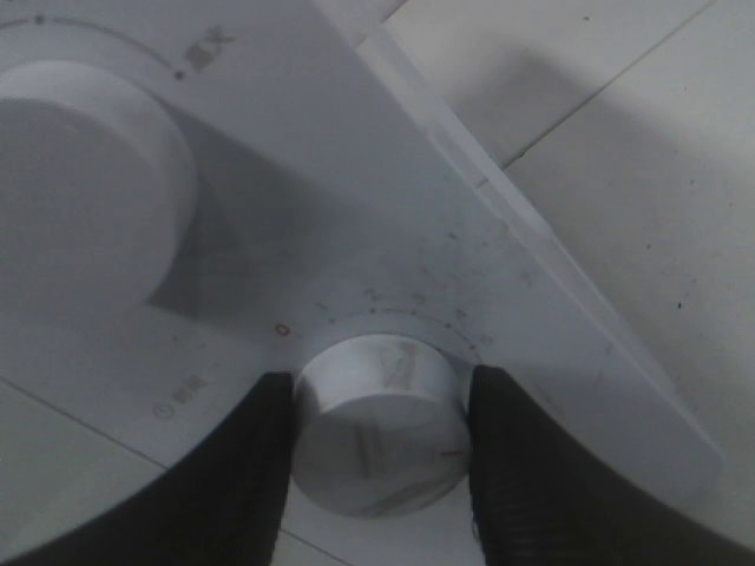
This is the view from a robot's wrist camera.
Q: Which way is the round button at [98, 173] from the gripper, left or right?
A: Left.
